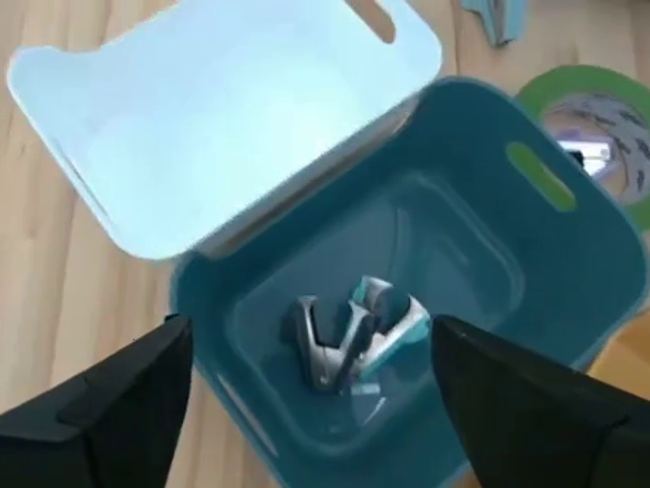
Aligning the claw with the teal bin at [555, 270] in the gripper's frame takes 5.9 inches to the right and 1.5 inches down.
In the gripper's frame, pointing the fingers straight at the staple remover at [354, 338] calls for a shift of 1.3 inches to the right and 2.8 inches down.
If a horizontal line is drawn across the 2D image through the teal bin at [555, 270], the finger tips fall below it.
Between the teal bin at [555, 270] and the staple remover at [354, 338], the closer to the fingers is the staple remover.
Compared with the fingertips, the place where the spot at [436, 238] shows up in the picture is higher.
